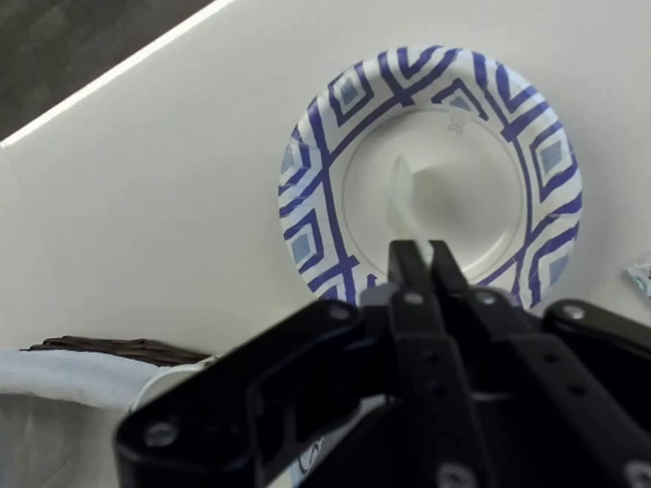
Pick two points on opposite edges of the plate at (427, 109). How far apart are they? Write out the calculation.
True size ≈ 14.6 cm
Opposite edges: (279, 171), (580, 179)
Size in pixels = sqrt((580 - 279)^2 + (179 - 171)^2) = 301 px
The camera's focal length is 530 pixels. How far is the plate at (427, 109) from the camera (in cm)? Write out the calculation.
Depth = focal length * true size / size in pixels = 530 * 14.6 / 301 = 25.7 cm
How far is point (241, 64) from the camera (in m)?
0.329
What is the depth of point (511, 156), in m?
0.266
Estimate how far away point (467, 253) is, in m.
0.283
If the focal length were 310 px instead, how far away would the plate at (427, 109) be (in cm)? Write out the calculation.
Depth = focal length * true size / size in pixels = 310 * 14.6 / 301 = 15.0 cm
